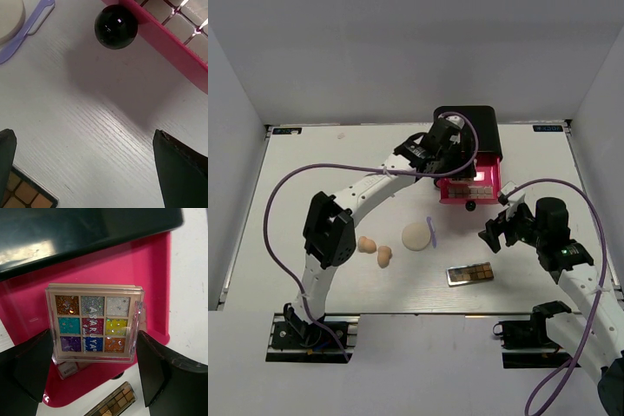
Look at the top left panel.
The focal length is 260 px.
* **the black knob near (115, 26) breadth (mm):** 29
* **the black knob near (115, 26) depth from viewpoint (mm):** 179
